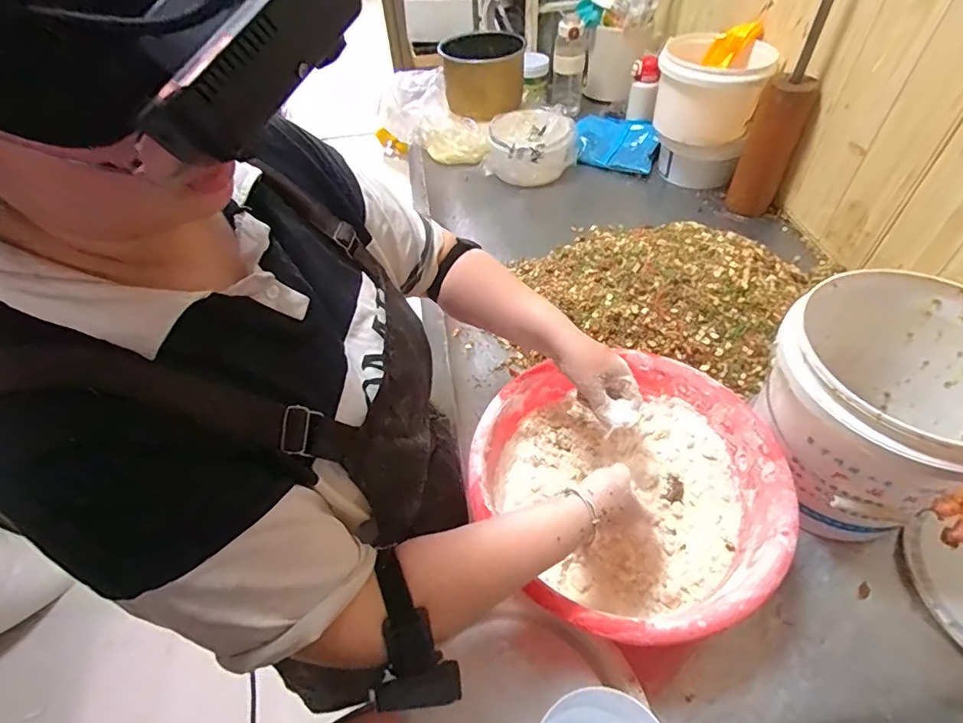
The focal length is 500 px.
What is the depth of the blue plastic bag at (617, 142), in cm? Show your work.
Endpoints: (576, 140), (657, 151)
True size: about 21.0 cm
Apparent size = sqrt((657 - 576)^2 + (151 - 140)^2) = 82 px
Depth = focal length * true size / apparent size = 500 * 21.0 / 82 = 128.0 cm
